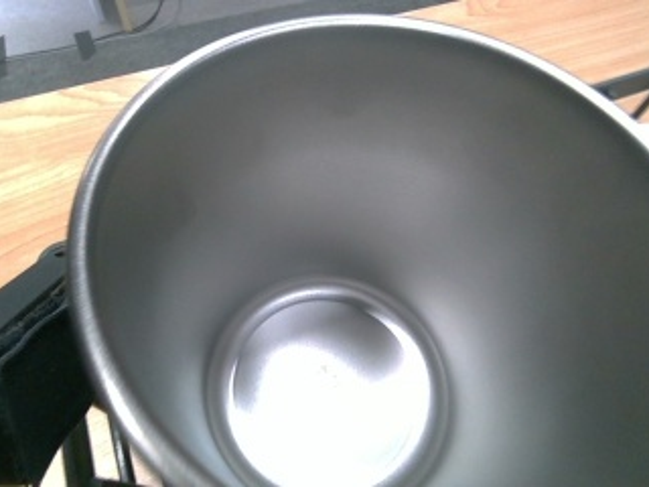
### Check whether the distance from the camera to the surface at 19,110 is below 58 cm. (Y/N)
Y

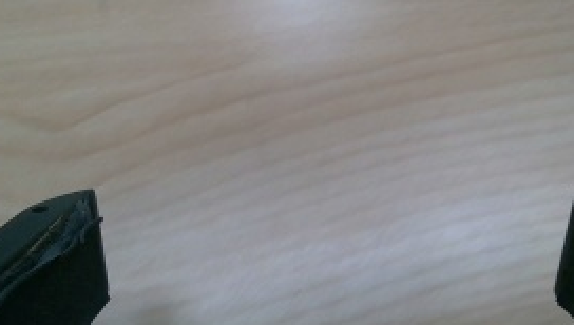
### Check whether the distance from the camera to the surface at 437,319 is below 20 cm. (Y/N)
Y

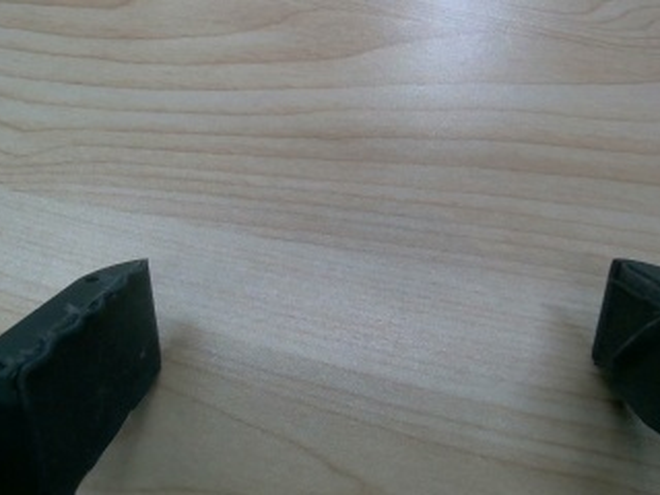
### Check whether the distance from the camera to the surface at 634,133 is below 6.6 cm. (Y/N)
N

